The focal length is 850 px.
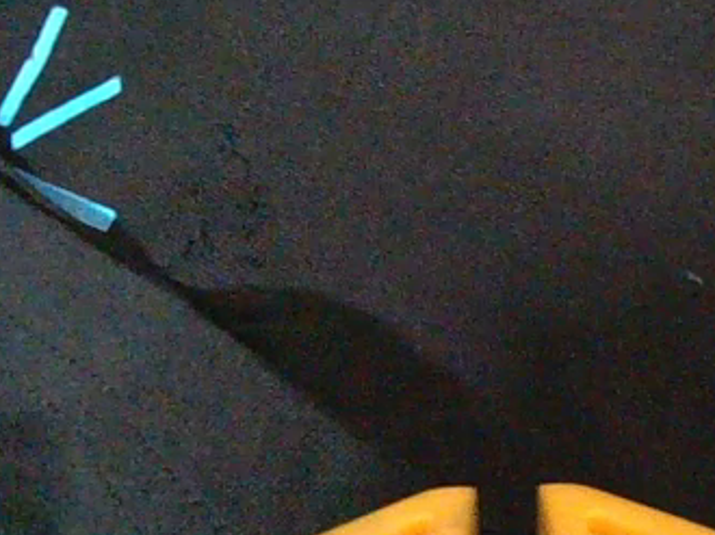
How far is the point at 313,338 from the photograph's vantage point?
0.385 feet

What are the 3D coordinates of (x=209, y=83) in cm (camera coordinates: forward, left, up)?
(13.0, 2.2, 2.8)

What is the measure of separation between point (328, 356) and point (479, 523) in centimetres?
2.9

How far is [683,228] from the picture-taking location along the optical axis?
0.102 m

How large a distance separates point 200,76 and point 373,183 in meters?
0.033

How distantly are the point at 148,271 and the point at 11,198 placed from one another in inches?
0.96

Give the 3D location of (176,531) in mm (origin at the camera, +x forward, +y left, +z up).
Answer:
(115, 22, -33)

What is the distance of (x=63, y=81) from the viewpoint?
0.139 metres

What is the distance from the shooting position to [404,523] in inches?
3.28

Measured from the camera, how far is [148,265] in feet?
0.420

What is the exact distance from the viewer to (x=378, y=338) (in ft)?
0.375

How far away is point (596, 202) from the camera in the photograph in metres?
0.107

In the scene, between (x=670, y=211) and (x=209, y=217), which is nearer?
(x=670, y=211)

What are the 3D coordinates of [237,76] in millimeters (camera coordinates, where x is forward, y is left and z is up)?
(128, 18, 28)

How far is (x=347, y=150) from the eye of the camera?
0.120 metres

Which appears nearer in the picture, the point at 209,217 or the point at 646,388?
the point at 646,388

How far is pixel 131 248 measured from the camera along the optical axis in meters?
0.130

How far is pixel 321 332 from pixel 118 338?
2.8 centimetres

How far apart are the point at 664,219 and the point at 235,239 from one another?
59mm

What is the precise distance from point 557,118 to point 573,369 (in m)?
0.033
